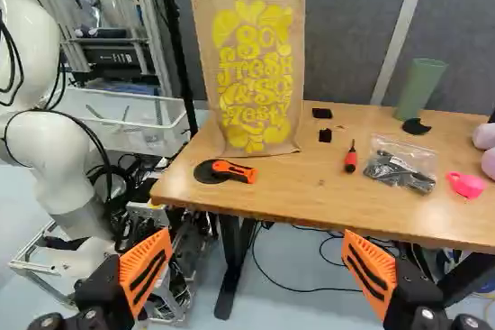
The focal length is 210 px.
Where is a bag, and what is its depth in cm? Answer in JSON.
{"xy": [248, 14], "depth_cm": 38.0}
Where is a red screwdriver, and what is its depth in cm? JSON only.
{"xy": [350, 161], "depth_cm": 49.6}
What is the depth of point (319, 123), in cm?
69.8
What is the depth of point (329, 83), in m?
0.83
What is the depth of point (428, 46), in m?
0.72
